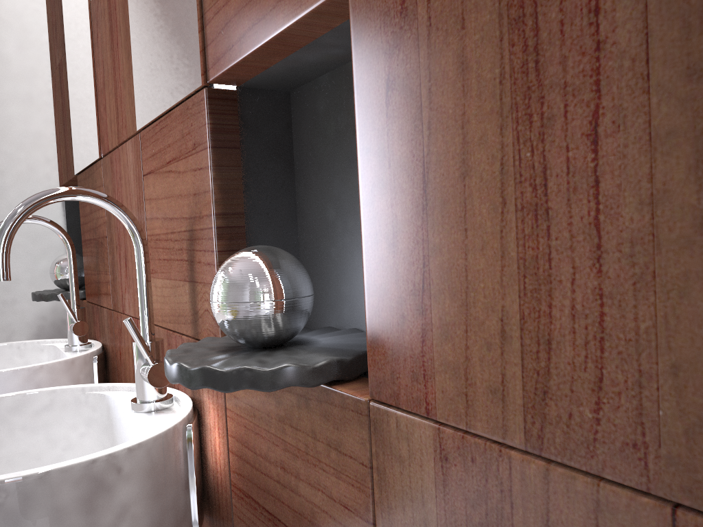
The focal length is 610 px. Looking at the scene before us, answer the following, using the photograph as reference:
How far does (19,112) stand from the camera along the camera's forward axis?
5.68ft

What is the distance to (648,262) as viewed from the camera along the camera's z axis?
276 millimetres

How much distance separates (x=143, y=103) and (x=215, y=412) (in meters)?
0.50

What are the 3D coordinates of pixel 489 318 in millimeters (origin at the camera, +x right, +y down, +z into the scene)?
(82, 32, 362)

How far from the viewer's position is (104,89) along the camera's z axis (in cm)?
120

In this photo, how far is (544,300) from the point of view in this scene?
33 cm

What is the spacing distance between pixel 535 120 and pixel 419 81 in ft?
0.34

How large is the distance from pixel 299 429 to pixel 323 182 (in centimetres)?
30

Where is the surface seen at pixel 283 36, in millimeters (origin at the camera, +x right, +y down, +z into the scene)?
(-65, -215, 576)

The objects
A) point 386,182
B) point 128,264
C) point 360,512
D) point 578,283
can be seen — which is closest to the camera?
point 578,283

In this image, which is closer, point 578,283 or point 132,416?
point 578,283

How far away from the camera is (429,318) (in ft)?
1.34

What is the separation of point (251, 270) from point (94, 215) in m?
0.95

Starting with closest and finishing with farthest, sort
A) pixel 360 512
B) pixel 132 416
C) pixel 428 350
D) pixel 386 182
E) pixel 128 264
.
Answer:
pixel 428 350
pixel 386 182
pixel 360 512
pixel 132 416
pixel 128 264

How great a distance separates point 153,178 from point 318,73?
36cm

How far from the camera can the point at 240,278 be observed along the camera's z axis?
566 mm

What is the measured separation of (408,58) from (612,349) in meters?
0.23

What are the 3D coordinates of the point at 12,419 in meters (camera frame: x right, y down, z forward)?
(-0.52, 0.24, 0.93)

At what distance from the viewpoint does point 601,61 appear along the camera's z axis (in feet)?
0.95

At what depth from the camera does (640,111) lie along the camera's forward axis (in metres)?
0.27

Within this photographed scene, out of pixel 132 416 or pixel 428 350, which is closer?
pixel 428 350

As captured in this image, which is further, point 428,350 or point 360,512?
point 360,512

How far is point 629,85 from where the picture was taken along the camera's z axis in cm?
28
